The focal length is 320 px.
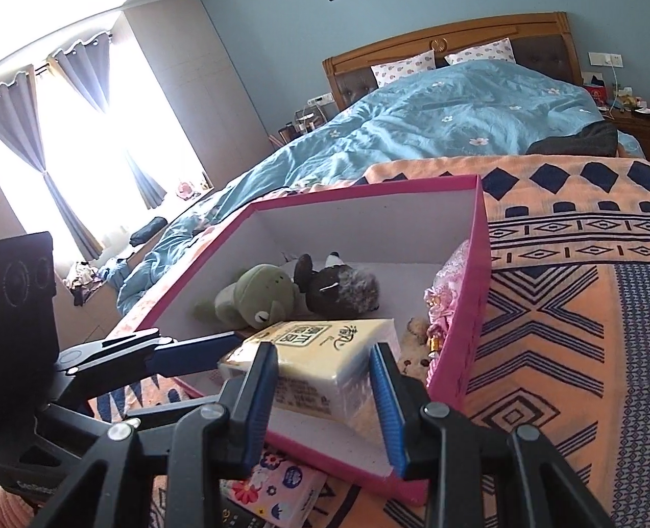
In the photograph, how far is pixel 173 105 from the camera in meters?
2.105

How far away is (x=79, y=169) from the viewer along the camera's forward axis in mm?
1780

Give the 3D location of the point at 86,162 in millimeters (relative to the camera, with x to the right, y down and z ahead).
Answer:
(-1835, -800, 1819)

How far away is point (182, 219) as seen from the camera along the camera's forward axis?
1226mm

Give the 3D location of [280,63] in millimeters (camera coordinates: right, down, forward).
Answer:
(-371, -1712, 2266)

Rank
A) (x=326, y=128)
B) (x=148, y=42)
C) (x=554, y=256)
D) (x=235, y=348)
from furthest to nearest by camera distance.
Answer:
(x=148, y=42)
(x=326, y=128)
(x=554, y=256)
(x=235, y=348)

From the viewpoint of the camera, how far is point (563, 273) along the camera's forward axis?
241 mm

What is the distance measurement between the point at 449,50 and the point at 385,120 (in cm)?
90.1

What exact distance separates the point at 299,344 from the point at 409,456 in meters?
0.074

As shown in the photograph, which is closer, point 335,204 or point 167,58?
point 335,204

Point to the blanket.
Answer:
(588, 335)

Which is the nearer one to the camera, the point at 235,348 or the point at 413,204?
the point at 235,348

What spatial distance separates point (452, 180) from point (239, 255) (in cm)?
26.9

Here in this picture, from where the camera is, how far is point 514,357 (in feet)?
0.695

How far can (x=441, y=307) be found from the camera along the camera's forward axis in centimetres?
21.1

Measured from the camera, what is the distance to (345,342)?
12.3 cm

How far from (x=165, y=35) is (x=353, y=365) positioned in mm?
3014

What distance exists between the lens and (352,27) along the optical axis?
1.784 metres
